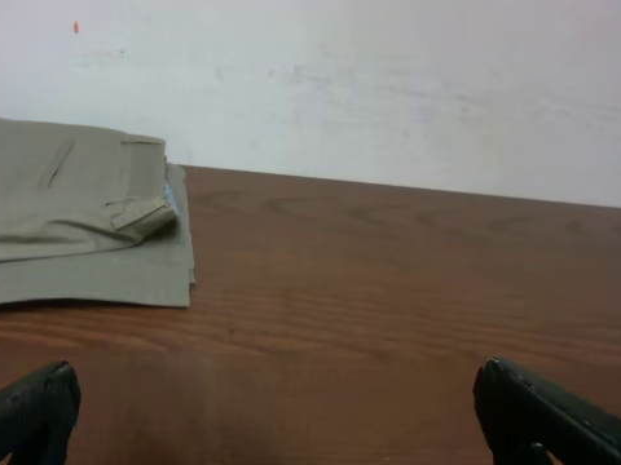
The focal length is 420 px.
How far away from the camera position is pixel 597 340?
1.360ft

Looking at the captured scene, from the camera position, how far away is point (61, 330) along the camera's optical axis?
0.304 meters

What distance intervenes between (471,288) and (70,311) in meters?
0.382

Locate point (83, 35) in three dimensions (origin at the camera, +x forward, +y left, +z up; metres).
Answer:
(0.492, 0.279, 0.242)

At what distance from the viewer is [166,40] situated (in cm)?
50.7

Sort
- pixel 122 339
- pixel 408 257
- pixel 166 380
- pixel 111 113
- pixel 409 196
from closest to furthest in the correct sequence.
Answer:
pixel 166 380
pixel 122 339
pixel 408 257
pixel 111 113
pixel 409 196

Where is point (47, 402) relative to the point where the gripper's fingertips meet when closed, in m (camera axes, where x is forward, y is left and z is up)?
(-0.017, 0.044, 0.000)

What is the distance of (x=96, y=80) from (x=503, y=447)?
588mm

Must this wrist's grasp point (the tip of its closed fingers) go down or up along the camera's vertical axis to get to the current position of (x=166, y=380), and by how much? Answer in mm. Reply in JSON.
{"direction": "down", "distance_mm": 70}

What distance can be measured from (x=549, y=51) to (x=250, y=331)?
1.727 feet

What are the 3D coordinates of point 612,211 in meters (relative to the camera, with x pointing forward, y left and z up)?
(0.705, -0.482, 0.034)

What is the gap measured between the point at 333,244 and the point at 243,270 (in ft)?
0.383

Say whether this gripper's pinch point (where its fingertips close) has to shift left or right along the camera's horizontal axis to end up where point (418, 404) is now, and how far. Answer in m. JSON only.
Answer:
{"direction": "right", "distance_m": 0.086}

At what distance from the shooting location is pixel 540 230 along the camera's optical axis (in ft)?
1.975

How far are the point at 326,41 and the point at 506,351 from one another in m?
0.404

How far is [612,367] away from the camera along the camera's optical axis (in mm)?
386

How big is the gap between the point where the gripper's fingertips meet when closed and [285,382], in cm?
22.2

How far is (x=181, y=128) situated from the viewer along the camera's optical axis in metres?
0.566

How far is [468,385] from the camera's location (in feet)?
1.100

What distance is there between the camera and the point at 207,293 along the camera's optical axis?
37.0 centimetres

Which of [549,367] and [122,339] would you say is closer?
[122,339]

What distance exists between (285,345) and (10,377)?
0.633ft

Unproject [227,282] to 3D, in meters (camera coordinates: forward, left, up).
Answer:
(0.389, 0.079, -0.047)

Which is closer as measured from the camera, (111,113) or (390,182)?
(111,113)

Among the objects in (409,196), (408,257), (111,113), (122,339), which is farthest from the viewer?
(409,196)

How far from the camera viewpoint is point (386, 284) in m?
0.430
